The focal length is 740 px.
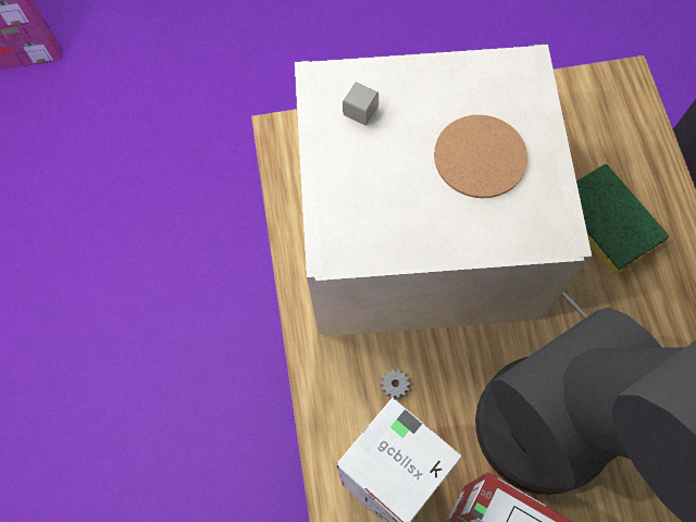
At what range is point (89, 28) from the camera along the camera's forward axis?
188.9 cm

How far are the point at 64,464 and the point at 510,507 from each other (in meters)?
1.146

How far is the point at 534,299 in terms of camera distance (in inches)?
30.09

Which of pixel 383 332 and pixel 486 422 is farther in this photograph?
pixel 383 332

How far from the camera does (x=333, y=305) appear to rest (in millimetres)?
732

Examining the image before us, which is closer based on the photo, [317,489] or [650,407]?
[650,407]

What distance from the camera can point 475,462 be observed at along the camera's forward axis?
78.3 cm

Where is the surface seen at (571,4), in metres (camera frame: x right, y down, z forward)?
(0.574, -0.657, 1.890)

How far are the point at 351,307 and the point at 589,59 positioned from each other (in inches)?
53.32

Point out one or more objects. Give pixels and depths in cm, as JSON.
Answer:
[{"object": "box", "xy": [396, 464], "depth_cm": 58.4}, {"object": "coaster", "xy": [481, 156], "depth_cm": 70.1}, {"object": "gear", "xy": [393, 389], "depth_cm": 80.3}, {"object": "cube", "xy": [360, 103], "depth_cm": 69.9}]

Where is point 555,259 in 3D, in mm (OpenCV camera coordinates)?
(187, -1, 665)

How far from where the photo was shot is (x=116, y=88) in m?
1.821

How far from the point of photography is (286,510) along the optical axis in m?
1.455

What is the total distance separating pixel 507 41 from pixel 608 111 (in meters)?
0.985

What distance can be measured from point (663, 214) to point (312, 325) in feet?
1.449

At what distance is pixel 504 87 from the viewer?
73.3 cm

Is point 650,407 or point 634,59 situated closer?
point 650,407

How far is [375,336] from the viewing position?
836mm
